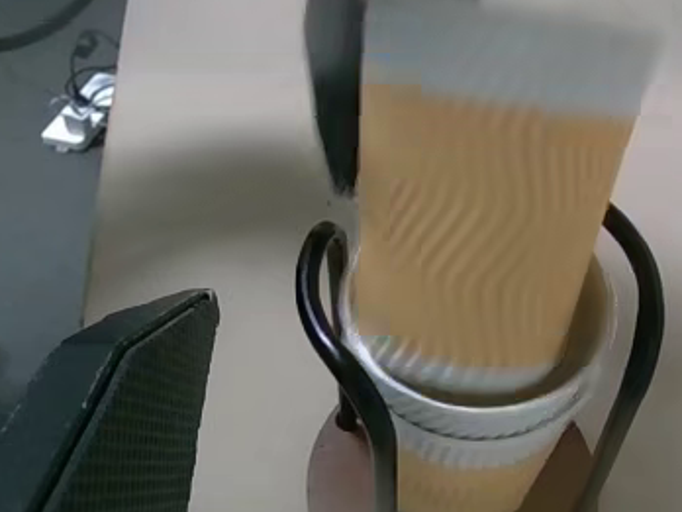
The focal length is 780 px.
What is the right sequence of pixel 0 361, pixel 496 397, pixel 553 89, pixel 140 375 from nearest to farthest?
pixel 140 375 → pixel 553 89 → pixel 496 397 → pixel 0 361

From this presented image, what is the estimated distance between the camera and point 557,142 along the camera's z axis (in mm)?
141

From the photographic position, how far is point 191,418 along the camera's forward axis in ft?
0.306

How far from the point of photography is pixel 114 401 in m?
0.073

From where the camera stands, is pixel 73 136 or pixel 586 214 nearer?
pixel 586 214

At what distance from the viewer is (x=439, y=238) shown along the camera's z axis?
157mm

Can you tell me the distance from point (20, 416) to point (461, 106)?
0.094 m

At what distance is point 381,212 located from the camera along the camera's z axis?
0.164 m

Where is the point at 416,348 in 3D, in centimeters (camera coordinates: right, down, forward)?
(1.8, 2.1, 17.8)

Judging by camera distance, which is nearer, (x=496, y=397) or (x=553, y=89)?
(x=553, y=89)

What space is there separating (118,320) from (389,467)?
0.107 metres

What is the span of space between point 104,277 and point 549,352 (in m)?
0.232

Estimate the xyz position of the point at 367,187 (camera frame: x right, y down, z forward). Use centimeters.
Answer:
(0.6, -1.5, 16.5)

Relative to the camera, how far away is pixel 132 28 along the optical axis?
0.488 meters

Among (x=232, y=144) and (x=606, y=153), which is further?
(x=232, y=144)

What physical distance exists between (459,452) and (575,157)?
85 mm

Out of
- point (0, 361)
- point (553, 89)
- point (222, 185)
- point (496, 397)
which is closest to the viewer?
point (553, 89)

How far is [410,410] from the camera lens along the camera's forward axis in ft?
0.603

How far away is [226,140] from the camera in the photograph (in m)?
0.413

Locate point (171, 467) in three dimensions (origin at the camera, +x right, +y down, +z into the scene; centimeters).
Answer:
(-1.8, 2.3, 8.6)

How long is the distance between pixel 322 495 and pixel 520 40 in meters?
0.190

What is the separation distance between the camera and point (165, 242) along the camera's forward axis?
0.366 m

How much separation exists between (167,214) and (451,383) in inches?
9.06
